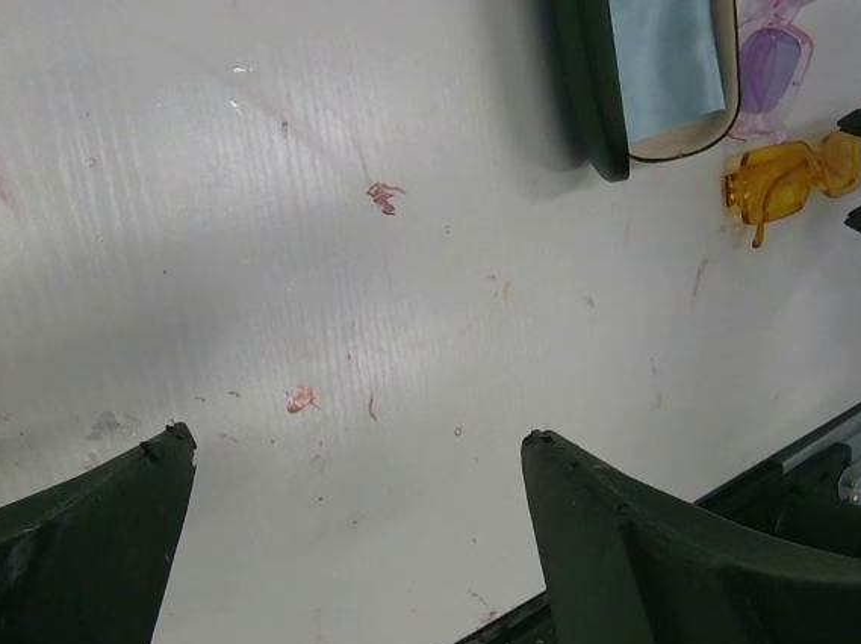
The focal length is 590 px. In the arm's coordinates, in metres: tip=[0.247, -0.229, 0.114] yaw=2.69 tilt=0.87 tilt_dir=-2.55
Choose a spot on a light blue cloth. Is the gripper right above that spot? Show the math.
Light blue cloth: at (669, 64)
Where the gripper would land: (239, 384)
Error right in the image ~ 0.211 m
Error up in the image ~ 0.145 m
Image right, in the arm's axes = (cos(yaw), sin(yaw)) = (cos(2.69), sin(2.69)) = (-0.900, 0.436)
Image up, in the arm's axes = (-sin(yaw), cos(yaw)) = (-0.436, -0.900)
Move = error right * image right + error up * image up = 0.211 * (-0.900, 0.436) + 0.145 * (-0.436, -0.900) = (-0.253, -0.039) m
New position = tip + move = (0.247, -0.229) + (-0.253, -0.039) = (-0.006, -0.268) m
Distance to move = sqrt((-0.253)**2 + (-0.039)**2) = 0.256 m
Lined up (within 0.02 m)? 0.256 >= 0.02, so no
